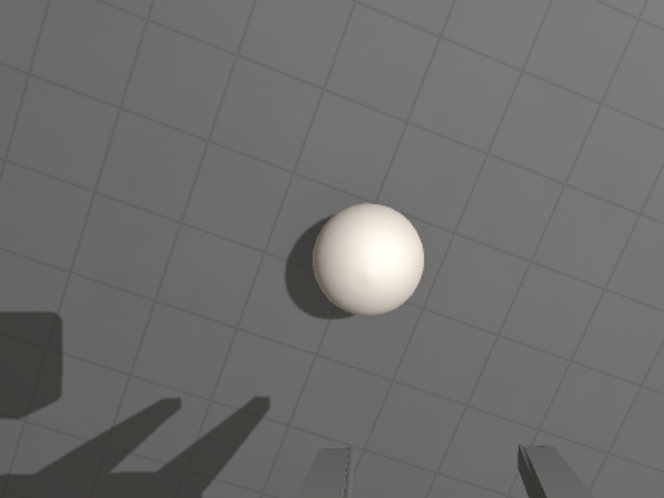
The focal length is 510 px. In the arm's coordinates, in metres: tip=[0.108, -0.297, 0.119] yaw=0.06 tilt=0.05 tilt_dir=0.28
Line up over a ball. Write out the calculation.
Ball: pixel (369, 259)
Spot straight below the gripper: (398, 279)
Gap right in the image ≈ -0.013 m
Gap up in the image ≈ 0.011 m
Image right, in the arm's axes = (cos(yaw), sin(yaw)) = (cos(0.06), sin(0.06)) = (0.998, 0.060)
Image up, in the arm's axes = (-sin(yaw), cos(yaw)) = (-0.060, 0.998)
Move = gap right × image right + gap up × image up = -0.013 × (0.998, 0.060) + 0.011 × (-0.060, 0.998) = (-0.014, 0.010) m
Target = tip + move = (0.108, -0.297) + (-0.014, 0.010) = (0.094, -0.287) m
Length of the move = √((-0.014)² + 0.010²) = 0.017 m
Already lined up (within 0.02 m)? 0.017 < 0.02, so yes
